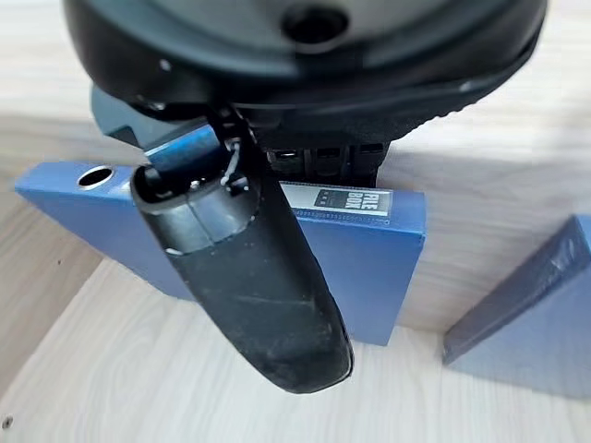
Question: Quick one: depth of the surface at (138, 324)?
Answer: approx. 381 millimetres

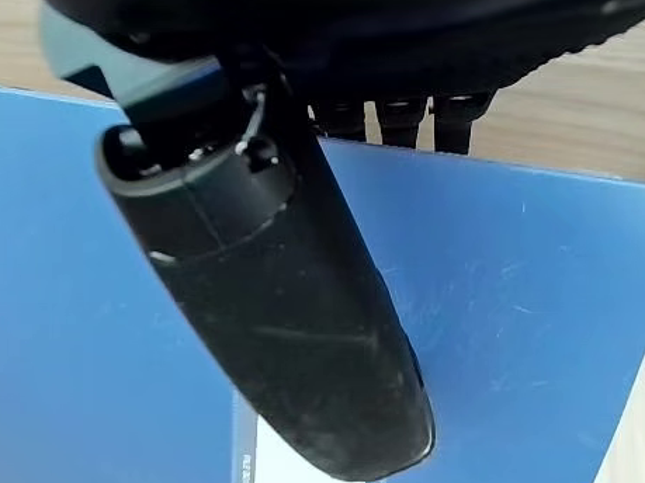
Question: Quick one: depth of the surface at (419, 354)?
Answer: approx. 123 millimetres

